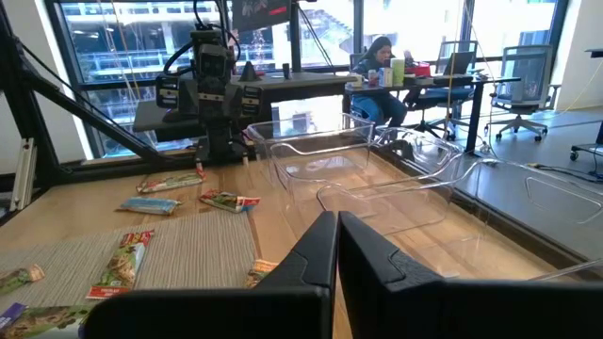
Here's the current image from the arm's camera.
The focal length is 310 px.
Q: How much extra distance from the camera does the surface at (110,71) have compared with the surface at (232,163)? No need to be exact.
A: approx. 237 cm
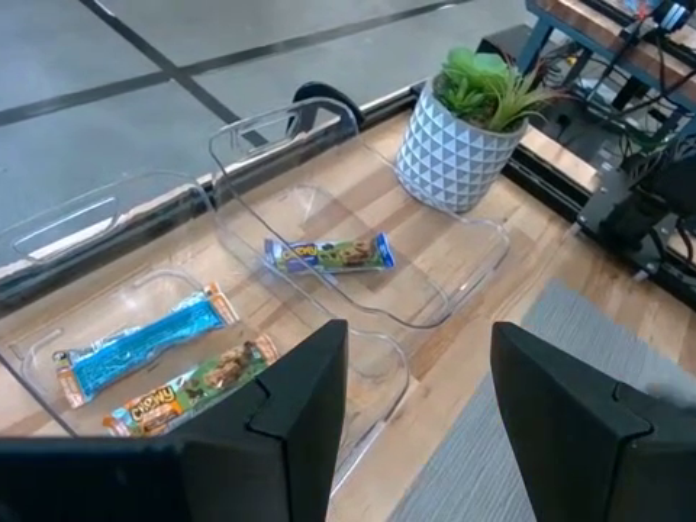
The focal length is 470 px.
Q: How much extra distance from the camera does the surface at (638,35) have compared with the surface at (543,141)? No need to be exact.
A: approx. 59 cm
